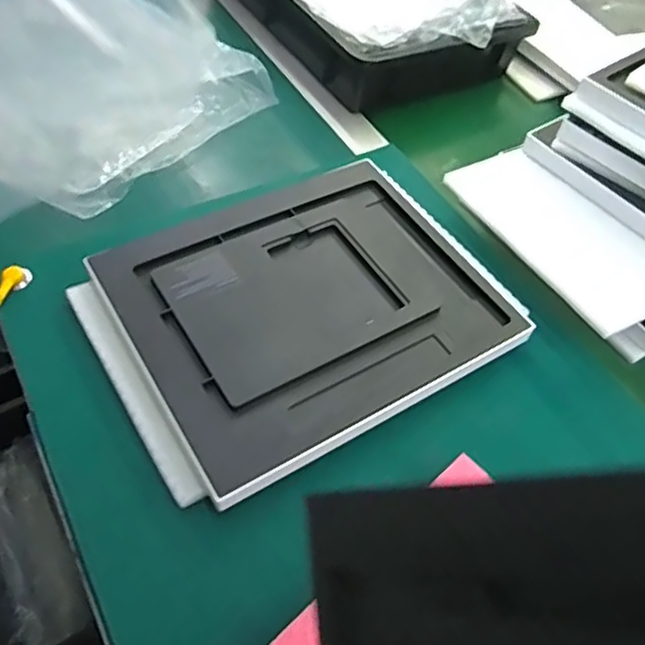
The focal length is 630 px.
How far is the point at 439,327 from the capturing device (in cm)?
52.6

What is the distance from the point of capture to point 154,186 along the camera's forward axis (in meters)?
0.643

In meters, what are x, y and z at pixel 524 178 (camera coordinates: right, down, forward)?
(0.199, -0.142, 0.618)

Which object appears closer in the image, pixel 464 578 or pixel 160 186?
pixel 464 578

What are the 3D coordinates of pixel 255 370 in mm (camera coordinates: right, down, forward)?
(-52, 37, 483)

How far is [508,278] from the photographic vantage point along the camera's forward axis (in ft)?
1.997

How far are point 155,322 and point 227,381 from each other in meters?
0.082

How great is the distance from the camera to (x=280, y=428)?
45.8cm

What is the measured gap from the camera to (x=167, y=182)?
649 mm

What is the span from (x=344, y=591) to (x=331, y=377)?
0.261m

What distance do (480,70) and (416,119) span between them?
125 mm

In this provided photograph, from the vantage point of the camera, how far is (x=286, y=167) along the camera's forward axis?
69.8 centimetres

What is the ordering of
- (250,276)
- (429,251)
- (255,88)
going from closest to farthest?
(250,276), (429,251), (255,88)

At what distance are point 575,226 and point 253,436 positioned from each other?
0.365 metres

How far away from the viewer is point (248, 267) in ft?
1.791

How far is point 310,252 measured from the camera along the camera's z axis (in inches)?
22.26

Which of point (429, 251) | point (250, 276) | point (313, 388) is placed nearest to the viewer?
point (313, 388)

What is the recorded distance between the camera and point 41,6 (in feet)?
2.607

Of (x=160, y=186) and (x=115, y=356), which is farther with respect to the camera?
(x=160, y=186)

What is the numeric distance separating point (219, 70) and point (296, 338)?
40.1 centimetres

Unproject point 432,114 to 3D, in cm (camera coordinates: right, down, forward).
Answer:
(13.8, -26.0, 78.5)

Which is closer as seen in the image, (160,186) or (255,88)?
(160,186)

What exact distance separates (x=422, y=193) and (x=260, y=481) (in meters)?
0.377
